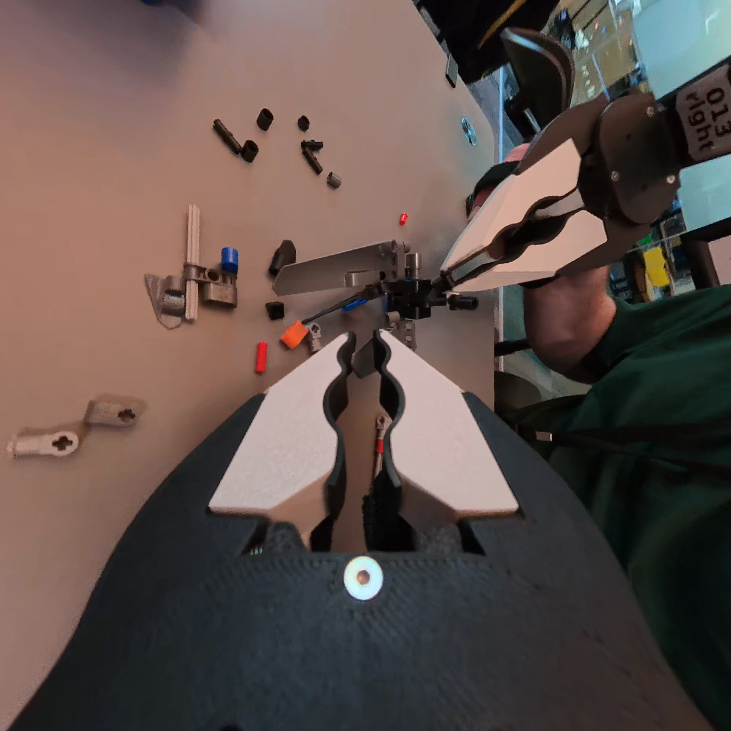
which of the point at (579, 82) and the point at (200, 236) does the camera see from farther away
The point at (579, 82)
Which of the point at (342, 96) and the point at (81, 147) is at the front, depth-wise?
The point at (81, 147)
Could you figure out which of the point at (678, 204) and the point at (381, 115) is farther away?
The point at (678, 204)
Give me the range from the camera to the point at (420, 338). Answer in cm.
25.2 centimetres
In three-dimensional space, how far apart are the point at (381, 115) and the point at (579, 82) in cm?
500.1 centimetres
